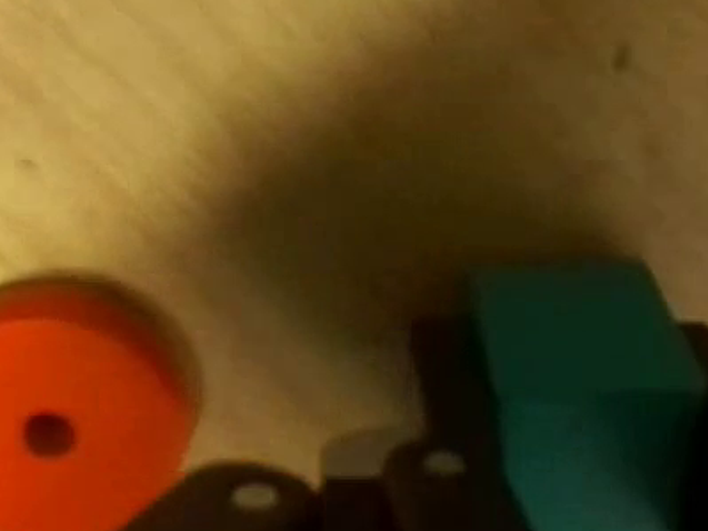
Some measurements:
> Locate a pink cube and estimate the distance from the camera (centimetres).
I don't see the pink cube anywhere in the frame.
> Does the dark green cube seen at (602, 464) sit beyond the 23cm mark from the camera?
No
